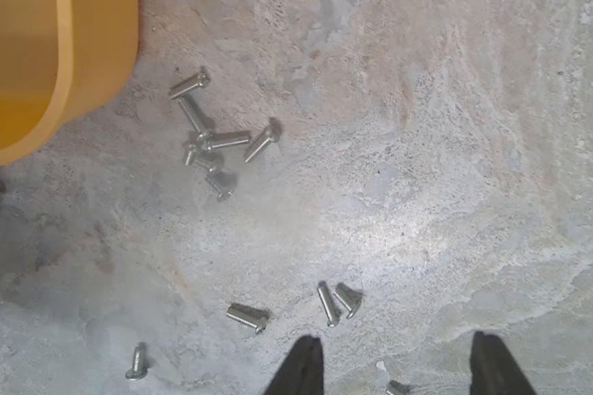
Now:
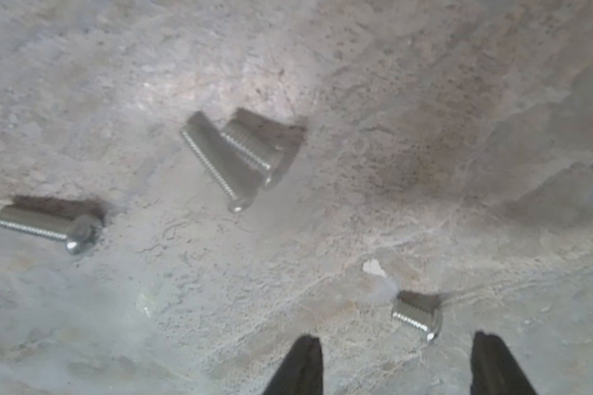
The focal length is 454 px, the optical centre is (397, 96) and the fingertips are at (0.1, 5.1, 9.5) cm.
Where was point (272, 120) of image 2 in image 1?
[352, 289]
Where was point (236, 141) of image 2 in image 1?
[338, 295]
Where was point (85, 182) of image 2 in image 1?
[266, 302]
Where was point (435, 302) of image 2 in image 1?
[407, 389]
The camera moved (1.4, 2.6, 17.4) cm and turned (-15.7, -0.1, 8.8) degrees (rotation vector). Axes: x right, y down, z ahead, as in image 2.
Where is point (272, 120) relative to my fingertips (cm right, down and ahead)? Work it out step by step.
In image 1: (352, 289)
Lens distortion: small
Corrected for the turn = (352, 289) rotated by (15.7, 0.1, -8.8) degrees = (375, 159)
Shift in x = 375 - 272 = 103 px
Pixels from centre = 375 - 397 = -22 px
Depth = (focal length * move right - pixels from centre * move ahead) / shift = (454 * 1.4 - (-22) * 17.4) / 103 = (635.6 - (-382.8)) / 103 = 1018.4 / 103 = 9.9 cm
Right of the camera = (x - centre x) * depth / focal length = (272 - 397) * 9.9 / 454 = -2.7 cm
Down from the camera = (y - centre y) * depth / focal length = (120 - 96) * 9.9 / 454 = 0.5 cm
From the fingertips = (right, down, depth) - fingertips = (-2.7, 0.5, 9.9) - (0.1, 5.1, 9.5) = (-2.8, -4.6, 0.4) cm
Between the fingers? no
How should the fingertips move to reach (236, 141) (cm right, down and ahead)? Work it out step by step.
In image 1: (338, 295)
Lens distortion: small
Corrected for the turn = (338, 295) rotated by (15.7, 0.1, -8.8) degrees = (363, 166)
Shift in x = 363 - 236 = 127 px
Pixels from centre = 363 - 397 = -34 px
Depth = (focal length * move right - pixels from centre * move ahead) / shift = (454 * 1.4 - (-34) * 17.4) / 127 = (635.6 - (-591.6)) / 127 = 1227.2 / 127 = 9.7 cm
Right of the camera = (x - centre x) * depth / focal length = (236 - 397) * 9.7 / 454 = -3.4 cm
Down from the camera = (y - centre y) * depth / focal length = (141 - 96) * 9.7 / 454 = 1.0 cm
From the fingertips = (right, down, depth) - fingertips = (-3.4, 1.0, 9.7) - (0.1, 5.1, 9.5) = (-3.5, -4.1, 0.2) cm
Between the fingers? no
